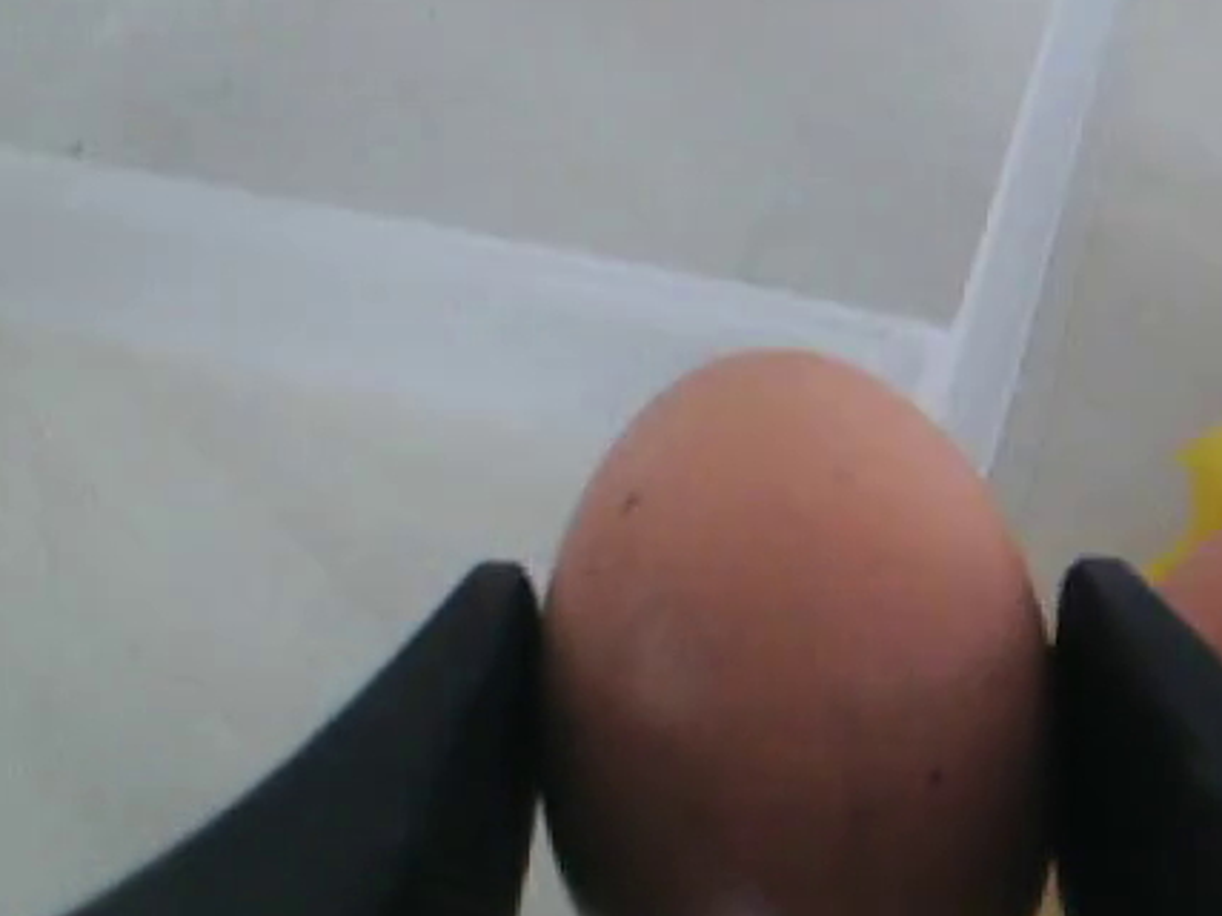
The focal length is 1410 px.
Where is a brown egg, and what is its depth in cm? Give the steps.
Position in the image: (794, 654)
Edges: (545, 692), (1043, 692)
Size in pixels = 1043 − 545 = 498 px
Physical size ≈ 3.8 cm
Distance = focal length × physical size / size in pixels = 1410 × 3.8 / 498 = 10.8 cm
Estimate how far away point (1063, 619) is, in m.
0.110
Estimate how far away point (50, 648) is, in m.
0.244
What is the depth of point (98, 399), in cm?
27.5
